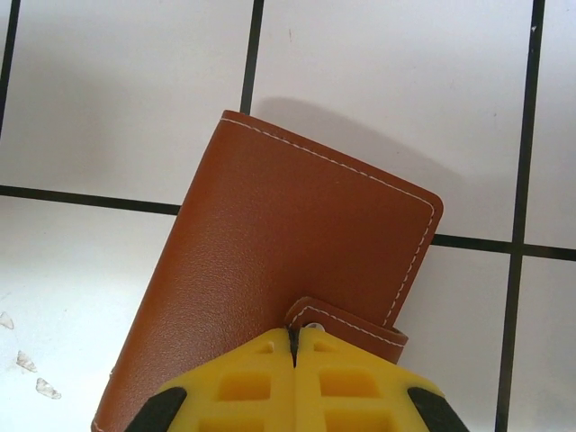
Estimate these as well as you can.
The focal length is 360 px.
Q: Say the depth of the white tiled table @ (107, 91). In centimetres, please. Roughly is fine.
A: Depth: 14 centimetres.
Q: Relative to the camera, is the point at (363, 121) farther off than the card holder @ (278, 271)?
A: Yes.
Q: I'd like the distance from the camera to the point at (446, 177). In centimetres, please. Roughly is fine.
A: The point at (446, 177) sits about 12 centimetres away.
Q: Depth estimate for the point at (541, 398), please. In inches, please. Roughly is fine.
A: About 5 inches.
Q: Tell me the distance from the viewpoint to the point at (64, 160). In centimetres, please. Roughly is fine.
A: 14 centimetres, roughly.
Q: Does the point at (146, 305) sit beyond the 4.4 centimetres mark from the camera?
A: Yes.
